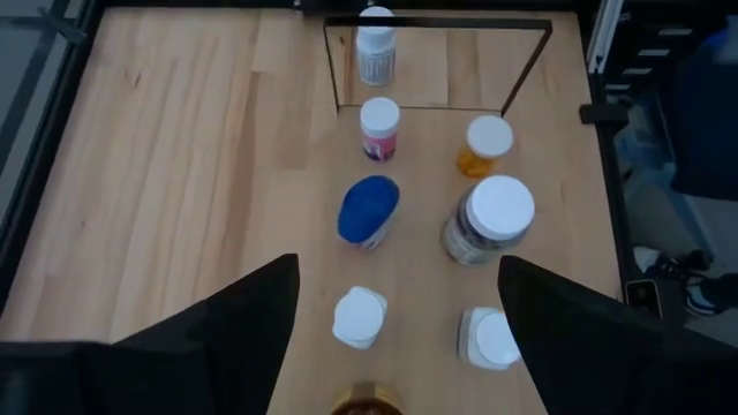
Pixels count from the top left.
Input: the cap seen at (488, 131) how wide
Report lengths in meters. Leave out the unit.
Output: 0.044
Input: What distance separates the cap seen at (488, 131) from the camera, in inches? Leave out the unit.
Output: 14.7
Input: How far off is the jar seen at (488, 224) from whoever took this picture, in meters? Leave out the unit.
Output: 0.293
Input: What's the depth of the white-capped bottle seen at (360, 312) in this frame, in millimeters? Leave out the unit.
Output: 305
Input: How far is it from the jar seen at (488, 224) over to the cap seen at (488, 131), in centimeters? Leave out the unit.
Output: 12.2
